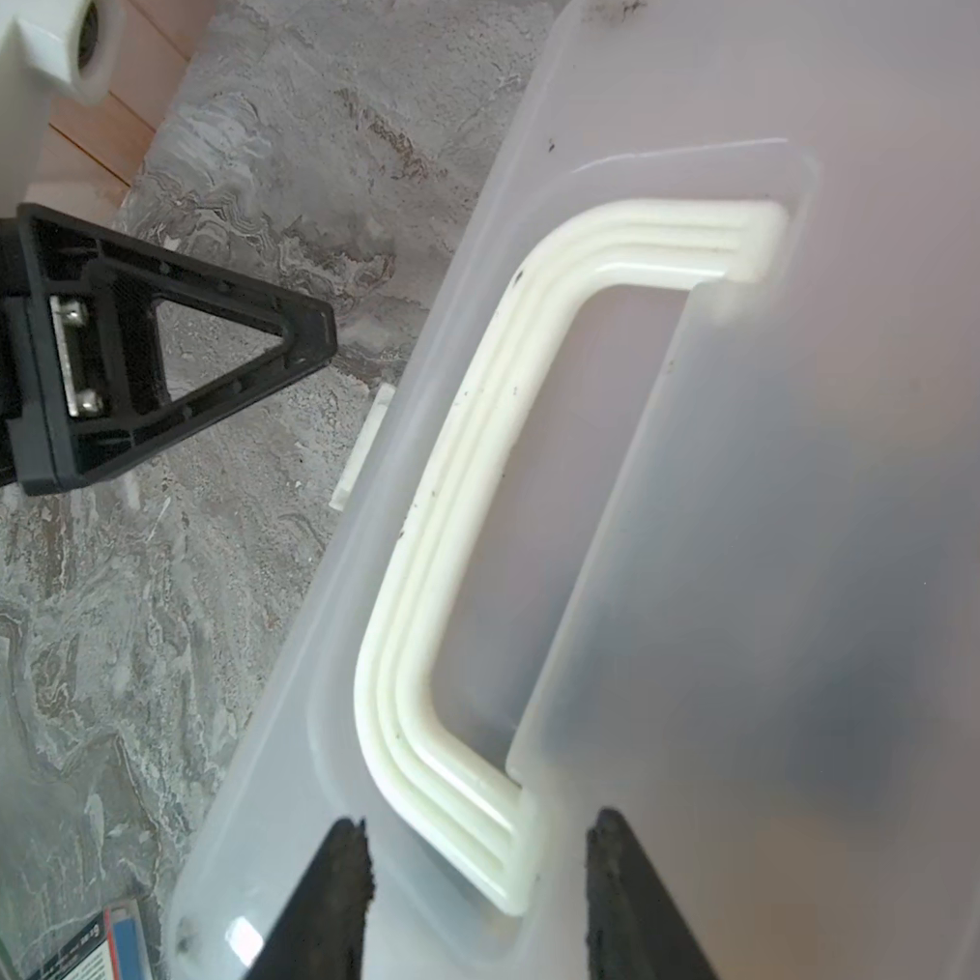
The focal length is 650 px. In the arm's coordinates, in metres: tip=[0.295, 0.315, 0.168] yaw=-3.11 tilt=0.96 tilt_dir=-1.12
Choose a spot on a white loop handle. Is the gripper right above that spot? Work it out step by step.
White loop handle: at (633, 242)
Spot straight below the gripper: (535, 832)
Offset right in the image ~ 0.032 m
Offset up in the image ~ 0.102 m
Image right, in the arm's axes = (cos(yaw), sin(yaw)) = (cos(-3.11), sin(-3.11)) = (-1.000, -0.032)
Image up, in the arm's axes = (-sin(yaw), cos(yaw)) = (0.032, -1.000)
Move = offset right * image right + offset up * image up = 0.032 * (-1.000, -0.032) + 0.102 * (0.032, -1.000) = (-0.029, -0.103) m
New position = tip + move = (0.295, 0.315) + (-0.029, -0.103) = (0.266, 0.212) m
Length of the move = sqrt((-0.029)**2 + (-0.103)**2) = 0.107 m
Lined up (within 0.02 m)? 0.107 >= 0.02, so no
